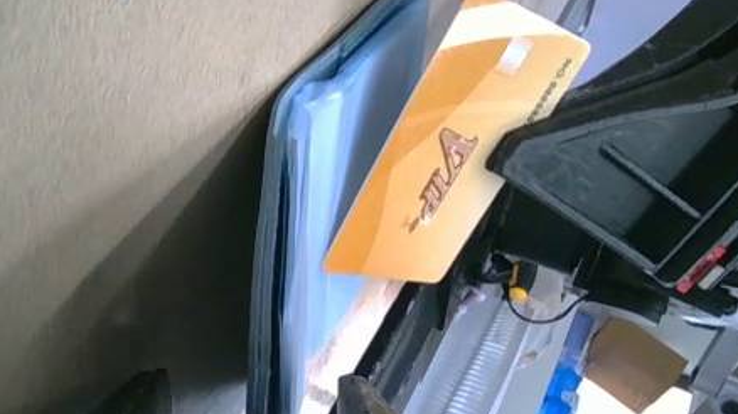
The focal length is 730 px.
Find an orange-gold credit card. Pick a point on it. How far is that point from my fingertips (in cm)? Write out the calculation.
Where the fingertips would meet: at (250, 386), depth ≈ 14.8 cm
Orange-gold credit card: at (508, 59), depth ≈ 19.4 cm
Forward = object depth - fingertip depth = 19.4 - 14.8 = 4.6 cm
Right of the fingertips ≈ 6.7 cm
Down from the fingertips ≈ -8.0 cm
Total distance = √(forward² + right² + down²) = √(4.6² + 6.7² + (-8.0)²) = 11.4 cm
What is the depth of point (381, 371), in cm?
38.6
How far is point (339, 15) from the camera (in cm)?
18.1
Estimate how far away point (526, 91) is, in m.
0.20
